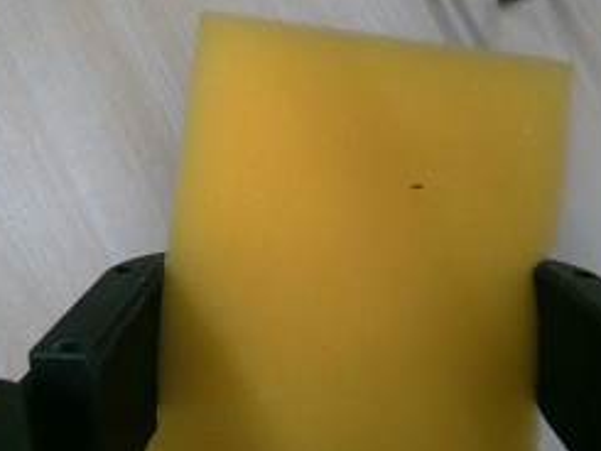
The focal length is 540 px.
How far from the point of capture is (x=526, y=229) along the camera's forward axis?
8.4 centimetres

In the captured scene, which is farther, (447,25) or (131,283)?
(447,25)

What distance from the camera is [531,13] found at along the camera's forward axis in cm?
16.9

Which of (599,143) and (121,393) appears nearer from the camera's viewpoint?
(121,393)

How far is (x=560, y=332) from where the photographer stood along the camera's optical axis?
0.256 ft

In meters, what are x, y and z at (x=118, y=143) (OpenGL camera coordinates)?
(-0.054, 0.024, -0.158)

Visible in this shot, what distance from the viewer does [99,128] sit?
15.8cm

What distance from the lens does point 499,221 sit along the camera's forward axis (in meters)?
0.083

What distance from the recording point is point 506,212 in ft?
0.273

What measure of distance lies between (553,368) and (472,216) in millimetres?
25

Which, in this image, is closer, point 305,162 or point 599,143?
point 305,162

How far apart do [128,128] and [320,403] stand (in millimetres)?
111

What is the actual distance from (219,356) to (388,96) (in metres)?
0.047

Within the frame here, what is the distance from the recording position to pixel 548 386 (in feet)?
0.262

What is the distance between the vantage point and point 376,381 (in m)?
0.079

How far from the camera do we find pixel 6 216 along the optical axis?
15.4 centimetres

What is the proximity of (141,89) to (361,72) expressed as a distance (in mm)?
98

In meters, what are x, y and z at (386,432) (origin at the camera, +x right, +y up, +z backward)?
(0.013, -0.031, -0.079)

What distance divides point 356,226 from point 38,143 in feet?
0.386

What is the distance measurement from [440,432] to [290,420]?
0.023 metres

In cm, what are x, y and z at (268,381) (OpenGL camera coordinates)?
(-0.5, -2.3, -7.8)
